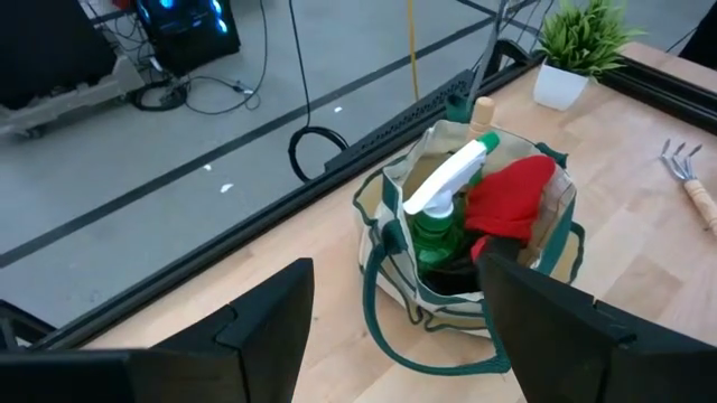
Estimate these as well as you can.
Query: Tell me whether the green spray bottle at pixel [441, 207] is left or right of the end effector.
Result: right
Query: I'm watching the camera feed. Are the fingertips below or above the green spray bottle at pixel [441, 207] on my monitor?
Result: below
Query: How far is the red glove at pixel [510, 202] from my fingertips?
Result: around 21.5 cm
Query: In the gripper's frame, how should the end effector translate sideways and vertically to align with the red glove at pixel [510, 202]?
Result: right by 10.9 cm, down by 4.2 cm
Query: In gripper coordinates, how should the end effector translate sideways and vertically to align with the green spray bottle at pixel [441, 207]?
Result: right by 5.5 cm, down by 4.8 cm
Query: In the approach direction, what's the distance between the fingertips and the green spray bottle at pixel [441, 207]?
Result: around 18.2 cm
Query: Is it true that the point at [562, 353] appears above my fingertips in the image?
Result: no
